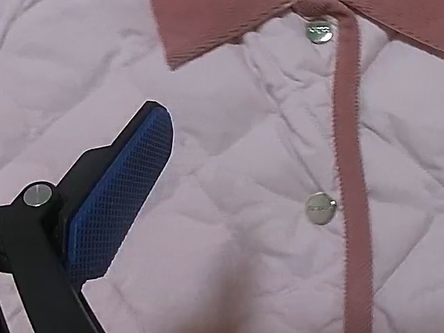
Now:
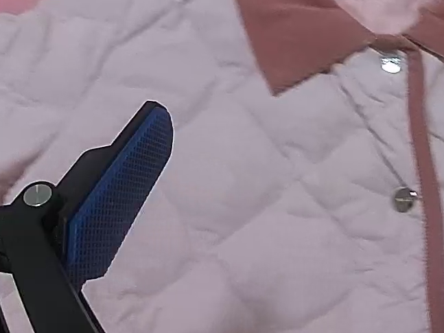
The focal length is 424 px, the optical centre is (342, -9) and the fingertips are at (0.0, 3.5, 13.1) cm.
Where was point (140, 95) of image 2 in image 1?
[39, 67]
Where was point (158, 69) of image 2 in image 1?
[58, 38]
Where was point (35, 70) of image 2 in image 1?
out of view
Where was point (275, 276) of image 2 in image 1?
[162, 289]
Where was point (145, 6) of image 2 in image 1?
out of view
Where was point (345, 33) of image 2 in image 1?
out of view
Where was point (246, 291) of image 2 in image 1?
[131, 303]
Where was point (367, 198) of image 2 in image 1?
[273, 203]
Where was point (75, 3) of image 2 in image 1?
out of view
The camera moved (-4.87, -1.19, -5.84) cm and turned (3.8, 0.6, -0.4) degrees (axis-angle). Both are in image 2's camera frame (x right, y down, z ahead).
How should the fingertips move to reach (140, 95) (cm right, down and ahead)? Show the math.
Match in image 1: (39, 67)
Lens distortion: too large to triangulate
Depth ≈ 25.2 cm
Right of the camera ≈ -13.4 cm
Down from the camera ≈ 6.9 cm
From the fingertips = (right, down, depth) - fingertips = (-13.4, 6.9, 25.2) - (0.0, 3.5, 13.1) = (-13.4, 3.4, 12.1) cm
Between the fingers? no
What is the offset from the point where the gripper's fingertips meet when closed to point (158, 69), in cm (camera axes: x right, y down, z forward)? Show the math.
Match in image 1: (58, 38)
Lens distortion: too large to triangulate
Depth ≈ 26.4 cm
Right of the camera ≈ -12.4 cm
Down from the camera ≈ 5.3 cm
From the fingertips = (right, down, depth) - fingertips = (-12.4, 5.3, 26.4) - (0.0, 3.5, 13.1) = (-12.4, 1.8, 13.3) cm
Between the fingers? no
